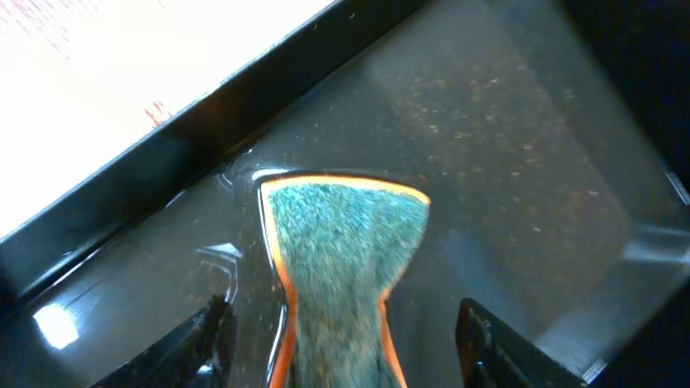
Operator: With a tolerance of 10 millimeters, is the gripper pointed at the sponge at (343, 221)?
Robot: no
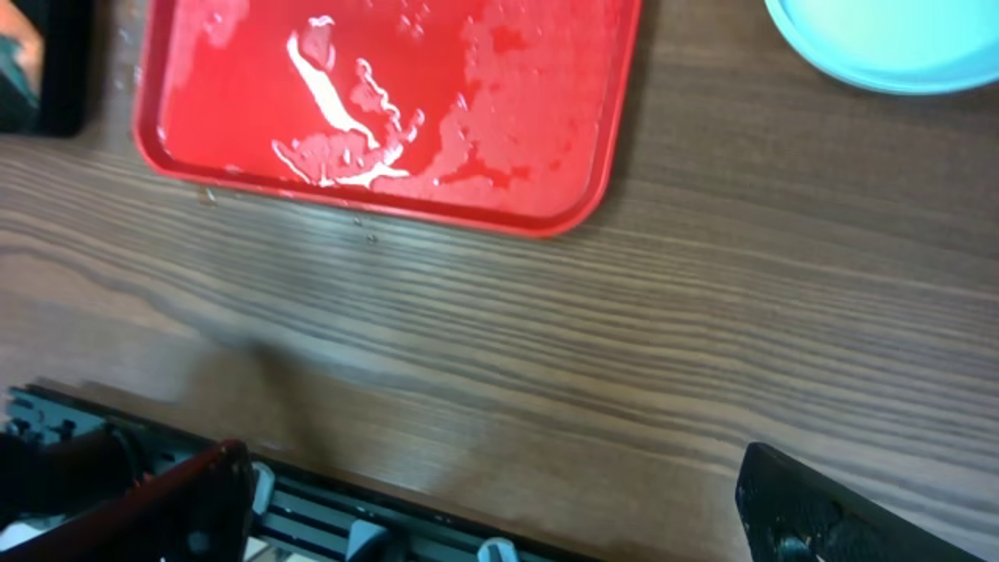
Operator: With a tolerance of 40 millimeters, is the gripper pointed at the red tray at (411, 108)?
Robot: no
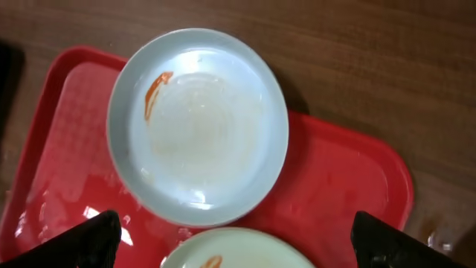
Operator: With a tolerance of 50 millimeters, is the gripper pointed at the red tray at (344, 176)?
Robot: no
